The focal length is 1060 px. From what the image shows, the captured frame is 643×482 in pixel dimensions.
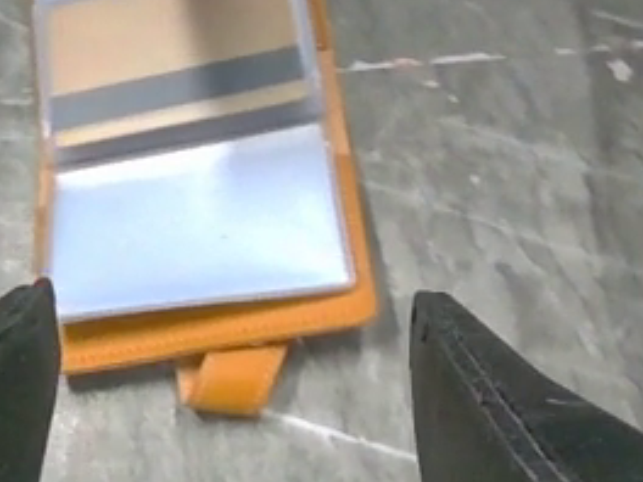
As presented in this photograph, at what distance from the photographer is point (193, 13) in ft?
1.16

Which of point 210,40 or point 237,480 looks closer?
point 237,480

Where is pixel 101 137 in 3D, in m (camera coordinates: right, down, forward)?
(-0.073, -0.034, 0.342)

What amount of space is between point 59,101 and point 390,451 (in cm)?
15.6

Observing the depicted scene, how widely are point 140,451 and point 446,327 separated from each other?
21.2cm

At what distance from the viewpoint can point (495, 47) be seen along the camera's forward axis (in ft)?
1.16

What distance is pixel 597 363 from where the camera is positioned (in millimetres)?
317

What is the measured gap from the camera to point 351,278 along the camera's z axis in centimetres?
31.5

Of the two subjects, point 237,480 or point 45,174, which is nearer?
point 237,480

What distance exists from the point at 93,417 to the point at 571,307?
149mm

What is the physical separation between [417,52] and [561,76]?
1.88 inches

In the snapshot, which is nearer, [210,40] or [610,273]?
[610,273]

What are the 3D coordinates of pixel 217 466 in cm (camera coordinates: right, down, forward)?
(-3.1, 6.7, 31.8)

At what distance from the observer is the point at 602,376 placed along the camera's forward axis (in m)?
0.32

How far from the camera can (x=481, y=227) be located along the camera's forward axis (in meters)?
0.33

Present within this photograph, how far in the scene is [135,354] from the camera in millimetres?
315

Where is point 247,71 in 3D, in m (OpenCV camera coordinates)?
(-0.025, -0.056, 0.345)

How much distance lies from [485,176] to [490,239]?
2.1 cm

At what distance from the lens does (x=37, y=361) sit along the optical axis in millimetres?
137

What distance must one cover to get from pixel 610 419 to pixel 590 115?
25.9 centimetres

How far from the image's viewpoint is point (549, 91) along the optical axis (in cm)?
34.6
